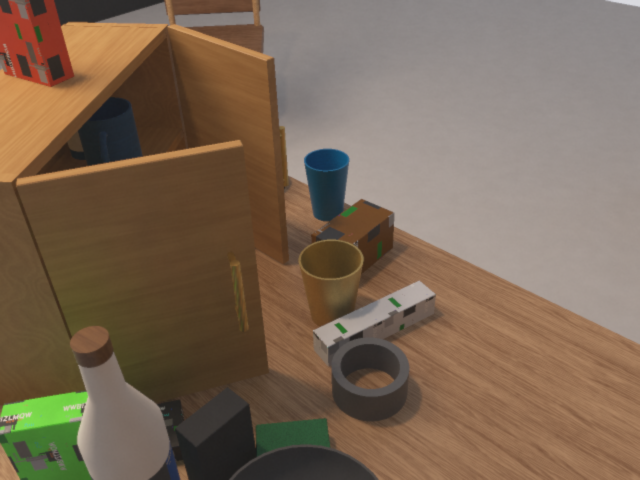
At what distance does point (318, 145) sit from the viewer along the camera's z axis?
2915 mm

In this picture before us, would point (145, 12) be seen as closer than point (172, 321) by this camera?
No

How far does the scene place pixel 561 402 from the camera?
0.814 meters

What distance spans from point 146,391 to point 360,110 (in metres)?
2.566

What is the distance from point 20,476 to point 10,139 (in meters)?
0.351

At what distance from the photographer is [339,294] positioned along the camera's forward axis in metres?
0.878

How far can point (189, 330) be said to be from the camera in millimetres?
775

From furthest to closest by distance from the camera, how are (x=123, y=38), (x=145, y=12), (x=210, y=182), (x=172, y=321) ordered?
(x=145, y=12) → (x=123, y=38) → (x=172, y=321) → (x=210, y=182)

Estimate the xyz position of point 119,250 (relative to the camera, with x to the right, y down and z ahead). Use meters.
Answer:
(-0.215, 0.011, 0.680)

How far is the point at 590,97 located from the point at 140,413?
126.67 inches

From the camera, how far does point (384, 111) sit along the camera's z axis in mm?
3179

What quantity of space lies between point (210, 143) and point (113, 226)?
1.318ft

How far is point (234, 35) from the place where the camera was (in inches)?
109.54

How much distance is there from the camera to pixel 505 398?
32.34 inches

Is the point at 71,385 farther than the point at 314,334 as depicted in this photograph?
No

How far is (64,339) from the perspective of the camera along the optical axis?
29.01 inches

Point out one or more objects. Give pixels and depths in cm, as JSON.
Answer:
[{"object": "cup", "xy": [327, 182], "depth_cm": 109.0}]

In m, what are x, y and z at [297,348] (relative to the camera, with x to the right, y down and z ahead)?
(-0.032, 0.154, 0.902)
